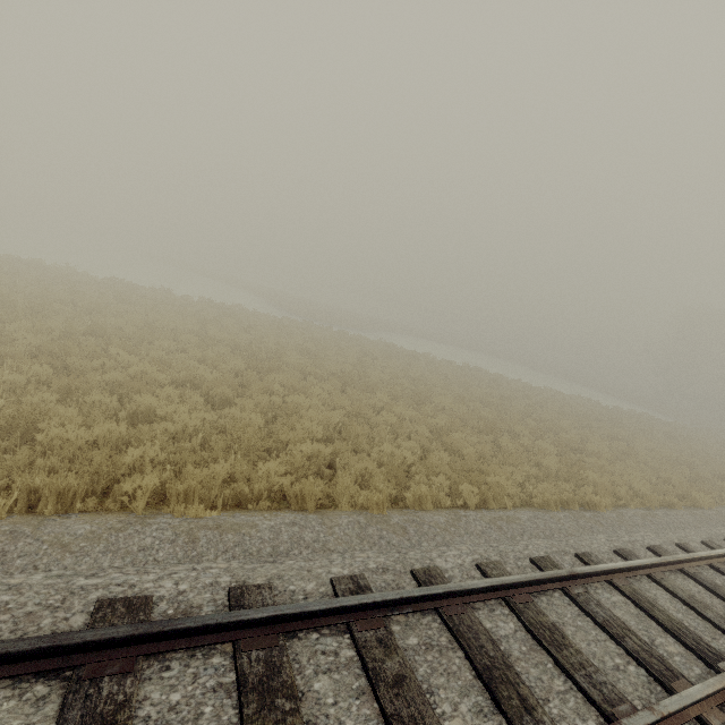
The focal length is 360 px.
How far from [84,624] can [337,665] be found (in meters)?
2.10

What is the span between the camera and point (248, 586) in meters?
3.62

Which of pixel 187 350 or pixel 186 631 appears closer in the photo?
pixel 186 631

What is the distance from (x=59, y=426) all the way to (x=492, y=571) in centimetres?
703

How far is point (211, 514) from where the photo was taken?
4.99 metres

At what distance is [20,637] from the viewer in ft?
8.93

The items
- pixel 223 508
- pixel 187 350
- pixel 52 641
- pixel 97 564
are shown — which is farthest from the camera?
pixel 187 350

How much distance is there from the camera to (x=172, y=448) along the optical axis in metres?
6.66

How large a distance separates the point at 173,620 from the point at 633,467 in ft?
53.3

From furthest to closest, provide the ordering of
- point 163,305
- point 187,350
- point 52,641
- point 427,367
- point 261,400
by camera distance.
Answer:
point 427,367
point 163,305
point 187,350
point 261,400
point 52,641

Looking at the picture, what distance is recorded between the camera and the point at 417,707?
2.95m

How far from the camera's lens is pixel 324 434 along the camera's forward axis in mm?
9055

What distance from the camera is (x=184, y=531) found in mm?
4355

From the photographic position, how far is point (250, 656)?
2.98 metres

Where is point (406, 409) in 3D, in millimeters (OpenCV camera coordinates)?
(1520, 1638, 12633)

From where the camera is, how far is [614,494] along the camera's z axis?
1053 centimetres

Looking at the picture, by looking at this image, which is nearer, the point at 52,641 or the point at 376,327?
the point at 52,641

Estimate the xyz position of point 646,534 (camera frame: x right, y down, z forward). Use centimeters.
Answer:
(603, 365, 770)

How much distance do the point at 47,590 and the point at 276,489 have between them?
129 inches

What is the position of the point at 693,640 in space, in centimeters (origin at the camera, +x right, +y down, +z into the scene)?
(424, 356, 464)

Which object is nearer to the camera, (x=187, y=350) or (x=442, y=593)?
(x=442, y=593)
